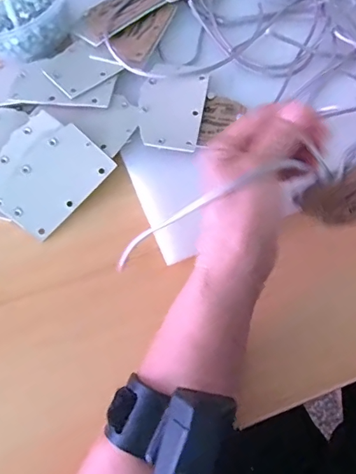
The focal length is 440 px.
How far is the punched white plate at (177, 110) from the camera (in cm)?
37.4
